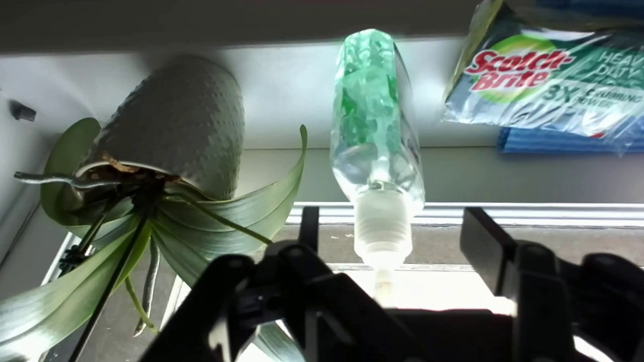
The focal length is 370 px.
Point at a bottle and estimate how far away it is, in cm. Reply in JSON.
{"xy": [374, 140], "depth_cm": 17.7}
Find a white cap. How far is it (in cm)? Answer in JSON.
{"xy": [383, 215], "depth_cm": 16.8}
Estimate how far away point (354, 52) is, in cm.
21.6
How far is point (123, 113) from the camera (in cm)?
21.0
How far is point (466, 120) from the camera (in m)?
0.25
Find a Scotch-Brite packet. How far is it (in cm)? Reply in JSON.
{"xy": [549, 76], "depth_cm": 21.7}
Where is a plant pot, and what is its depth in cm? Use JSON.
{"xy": [173, 132], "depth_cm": 19.9}
